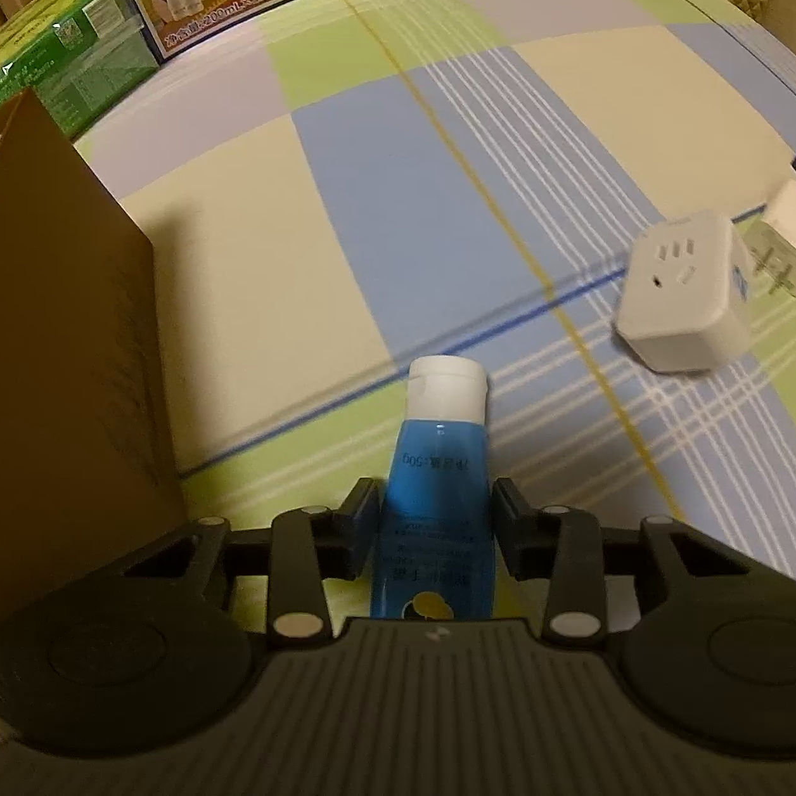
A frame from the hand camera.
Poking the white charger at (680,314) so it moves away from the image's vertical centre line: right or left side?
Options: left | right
left
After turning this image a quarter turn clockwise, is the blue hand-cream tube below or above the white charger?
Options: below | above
above
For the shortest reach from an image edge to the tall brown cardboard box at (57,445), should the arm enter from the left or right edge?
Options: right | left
left
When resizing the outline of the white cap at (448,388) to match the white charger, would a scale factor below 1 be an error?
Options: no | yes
yes
